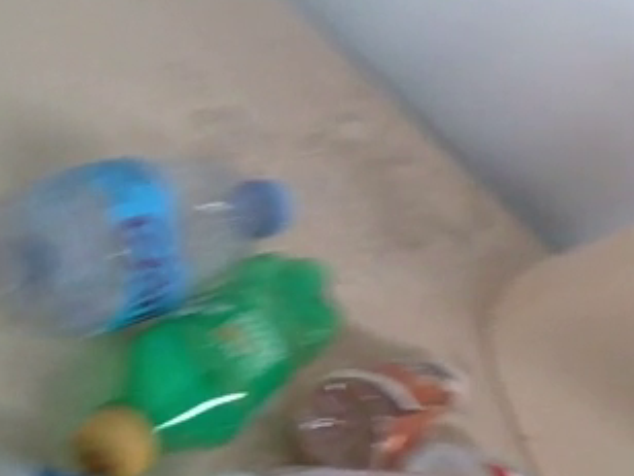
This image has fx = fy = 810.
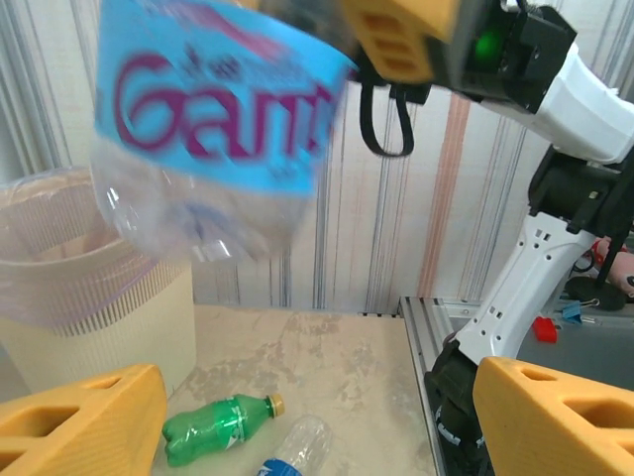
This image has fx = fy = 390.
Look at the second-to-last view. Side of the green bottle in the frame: left.
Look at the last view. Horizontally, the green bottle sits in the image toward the left.
